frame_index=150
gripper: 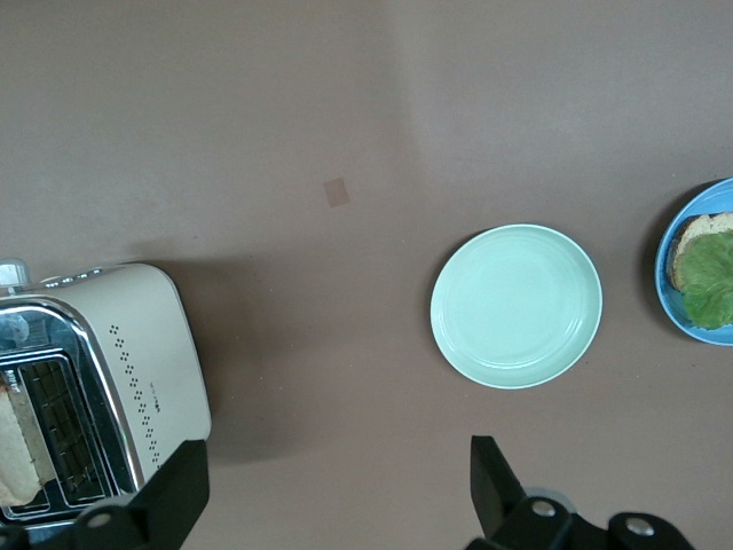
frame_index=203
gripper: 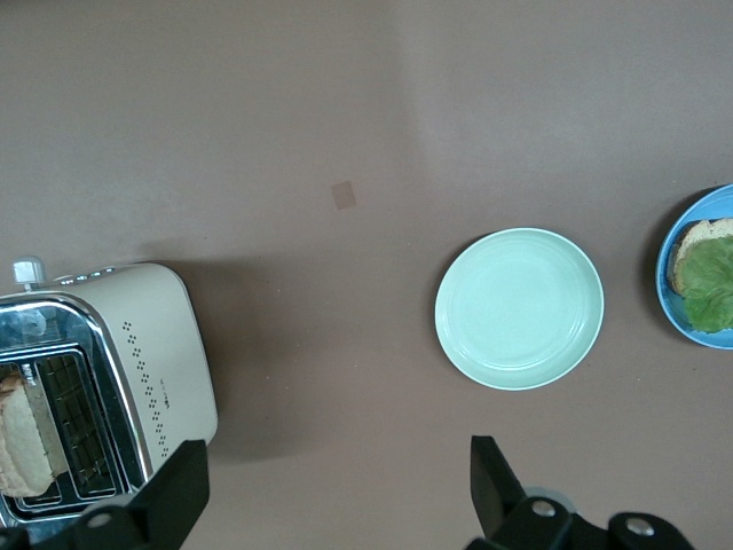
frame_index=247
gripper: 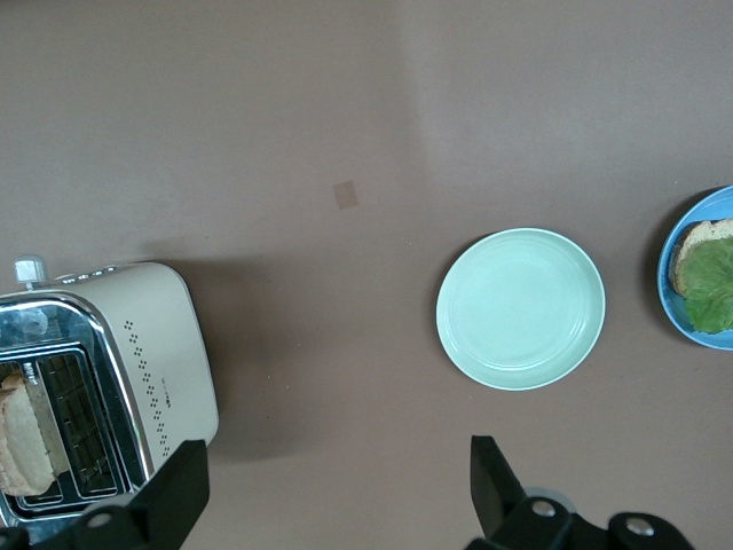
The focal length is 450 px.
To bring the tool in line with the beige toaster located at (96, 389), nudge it left.
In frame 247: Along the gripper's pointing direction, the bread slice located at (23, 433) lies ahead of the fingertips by 7.9 in.
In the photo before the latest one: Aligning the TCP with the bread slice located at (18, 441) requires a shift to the left.
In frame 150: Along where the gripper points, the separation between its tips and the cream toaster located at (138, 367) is 9.9 in.
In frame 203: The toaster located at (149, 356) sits 13.3 in from the gripper's fingertips.
